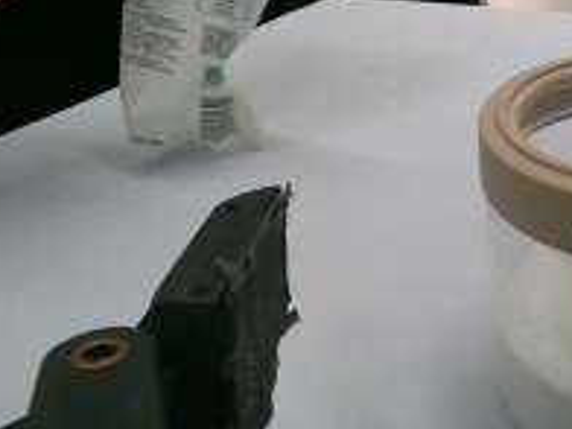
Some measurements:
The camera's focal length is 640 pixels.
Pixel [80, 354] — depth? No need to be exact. 0.07 meters
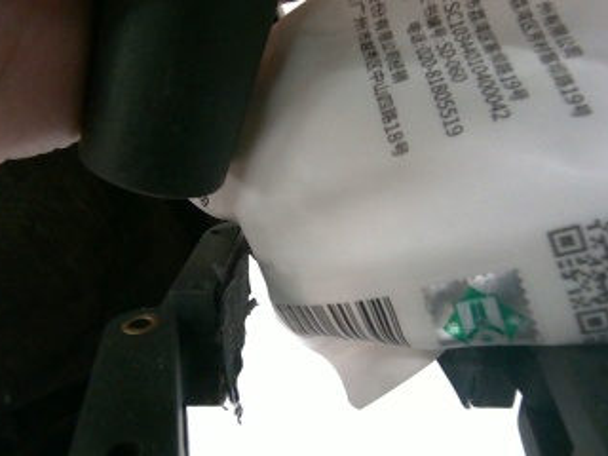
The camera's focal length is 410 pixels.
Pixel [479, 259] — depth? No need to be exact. 0.08 meters
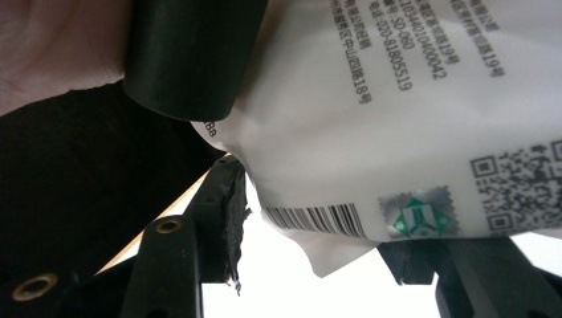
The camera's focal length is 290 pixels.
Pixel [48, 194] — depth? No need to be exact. 0.88 meters
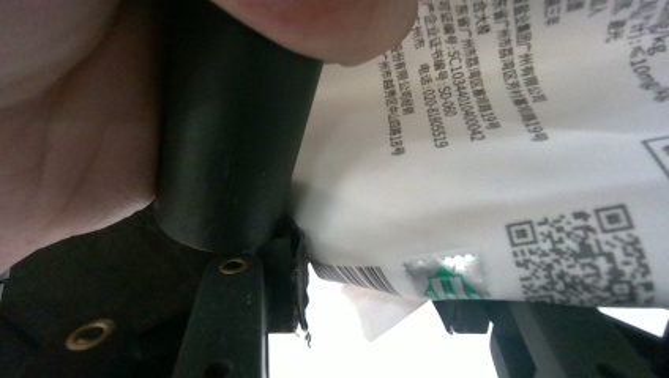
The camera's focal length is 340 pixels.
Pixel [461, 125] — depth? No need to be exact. 0.08 meters
